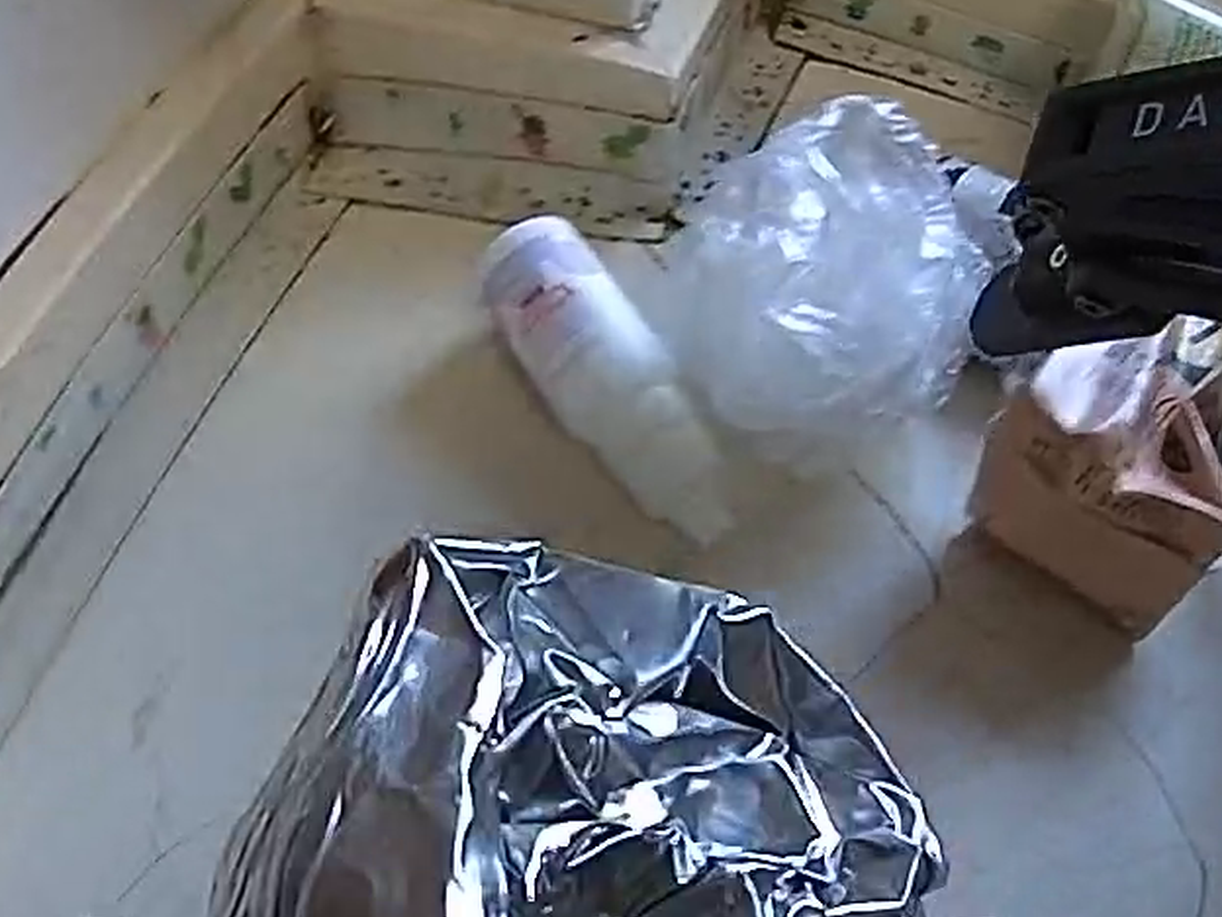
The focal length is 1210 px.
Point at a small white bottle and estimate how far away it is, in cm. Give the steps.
Pixel: (588, 349)
Edge pixels: (501, 236), (723, 532)
Size in pixels = √((723 − 501)² + (532 − 236)²) = 370 px
Actual size ≈ 7.2 cm
Depth = focal length × actual size ÷ size in pixels = 1210 × 7.2 ÷ 370 = 23.5 cm
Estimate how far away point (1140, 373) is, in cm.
20.2
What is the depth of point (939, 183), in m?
0.205
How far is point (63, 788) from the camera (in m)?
0.204
